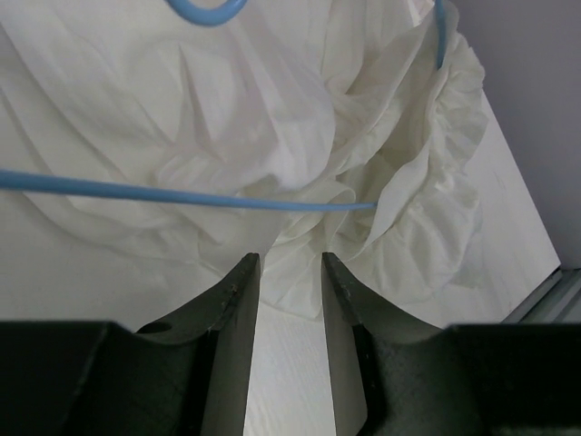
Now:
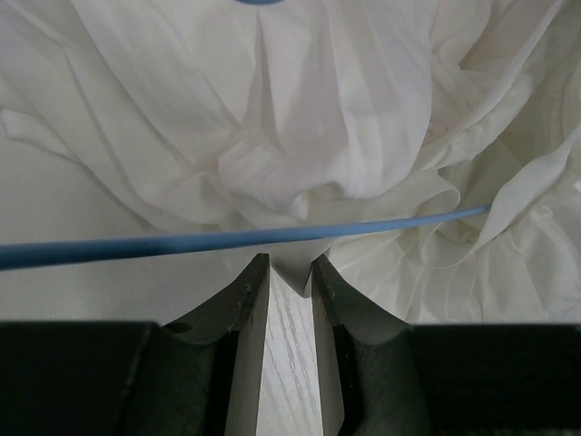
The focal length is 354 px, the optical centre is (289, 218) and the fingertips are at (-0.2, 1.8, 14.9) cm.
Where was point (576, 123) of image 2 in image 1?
[428, 137]
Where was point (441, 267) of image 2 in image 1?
[346, 260]
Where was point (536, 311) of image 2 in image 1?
[422, 287]
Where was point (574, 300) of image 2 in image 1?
[447, 274]
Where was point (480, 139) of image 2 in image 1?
[371, 147]
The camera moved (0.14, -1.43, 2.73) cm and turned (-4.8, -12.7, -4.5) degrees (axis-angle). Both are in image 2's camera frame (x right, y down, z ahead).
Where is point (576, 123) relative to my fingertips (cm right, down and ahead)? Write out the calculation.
Same point in image 1: (428, 137)
Lens distortion: too large to triangulate
Depth: about 17.0 cm
Right of the camera: about 14.1 cm
Down from the camera: about -4.6 cm
From the fingertips = (right, down, depth) - fingertips = (14.1, -4.6, 17.0) - (-0.2, 1.8, 14.9) = (14.3, -6.4, 2.1) cm
Would the fingertips close on that exact spot? no
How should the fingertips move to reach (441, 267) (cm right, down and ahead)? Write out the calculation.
Same point in image 1: (346, 260)
Lens distortion: small
Corrected for the turn = (346, 260) rotated by (4.8, 12.7, 4.5) degrees = (428, 240)
Parallax in y = 240 - 267 = -27 px
Pixels from centre = 240 - 218 = 22 px
Depth = (focal length * move down - pixels from centre * move ahead) / parallax = (354 * (-1.43) - 22 * 2.73) / (-27) = (-506.22 - 60.06) / (-27) = -566.28 / (-27) = 21.0 cm
Right of the camera = (x - centre x) * depth / focal length = (441 - 289) * 21.0 / 354 = 9.0 cm
Down from the camera = (y - centre y) * depth / focal length = (267 - 218) * 21.0 / 354 = 2.9 cm
From the fingertips = (right, down, depth) - fingertips = (9.0, 2.9, 21.0) - (-0.2, 1.8, 14.9) = (9.2, 1.1, 6.1) cm
Would the fingertips close on that exact spot? no
